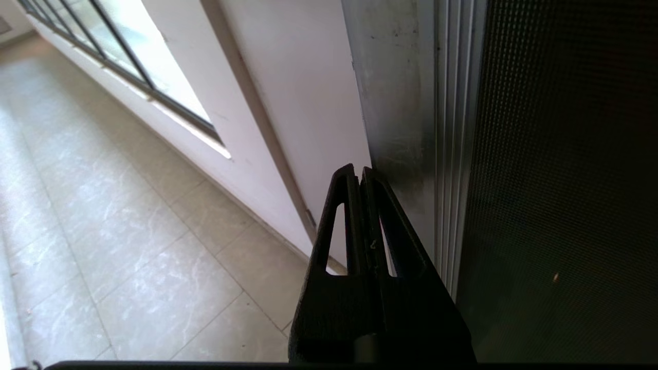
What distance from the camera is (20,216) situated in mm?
2495

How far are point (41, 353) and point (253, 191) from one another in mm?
1379

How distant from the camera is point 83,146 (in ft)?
9.672

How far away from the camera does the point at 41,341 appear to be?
171.2 centimetres

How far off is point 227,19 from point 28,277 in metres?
2.277

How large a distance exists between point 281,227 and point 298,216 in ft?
1.118

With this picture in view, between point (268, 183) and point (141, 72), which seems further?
point (141, 72)

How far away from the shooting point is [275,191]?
1.185m

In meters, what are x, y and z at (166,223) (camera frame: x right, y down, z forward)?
(-0.980, 0.207, 2.013)

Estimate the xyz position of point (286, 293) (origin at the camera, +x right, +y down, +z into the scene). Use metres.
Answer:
(-0.192, 0.466, 1.495)

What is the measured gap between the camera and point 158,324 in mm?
1577

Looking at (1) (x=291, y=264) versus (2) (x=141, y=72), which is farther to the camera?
(2) (x=141, y=72)

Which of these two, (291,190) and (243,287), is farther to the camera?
(243,287)

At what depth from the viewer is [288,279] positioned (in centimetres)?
154.0

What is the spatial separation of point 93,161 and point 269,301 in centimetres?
220.0

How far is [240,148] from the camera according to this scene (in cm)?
114.7

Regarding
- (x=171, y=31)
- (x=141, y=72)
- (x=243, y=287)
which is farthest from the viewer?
(x=141, y=72)

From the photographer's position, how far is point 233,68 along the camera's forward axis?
793 mm

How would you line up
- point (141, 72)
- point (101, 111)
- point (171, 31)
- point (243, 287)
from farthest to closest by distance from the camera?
1. point (101, 111)
2. point (141, 72)
3. point (243, 287)
4. point (171, 31)

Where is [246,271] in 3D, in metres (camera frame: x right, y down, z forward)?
(-0.403, 0.403, 1.628)

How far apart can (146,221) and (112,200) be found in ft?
1.461

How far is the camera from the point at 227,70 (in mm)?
804

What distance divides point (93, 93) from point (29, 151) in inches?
35.40
